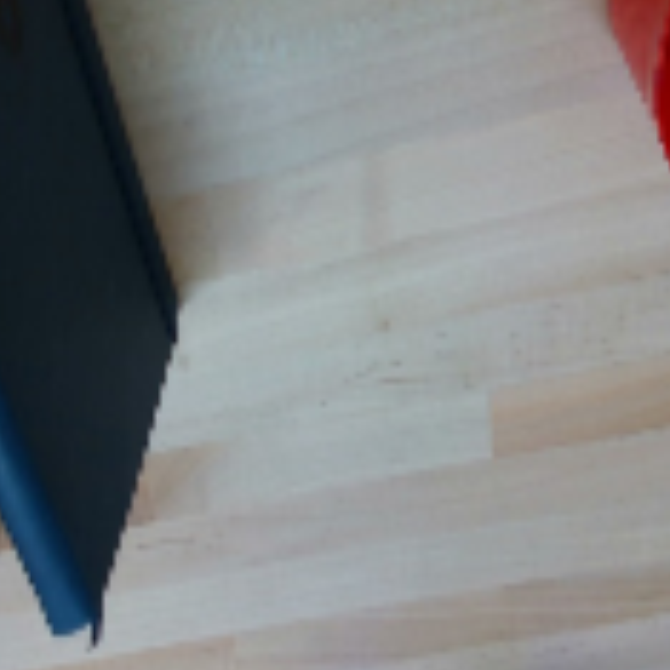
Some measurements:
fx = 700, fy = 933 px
The depth of the spot at (667,632) is 44.0 centimeters.
From where the picture was taken, the spot at (397,94) is about 31.5 centimeters away.
The camera is separated from the spot at (558,564) by 42.0 centimeters.
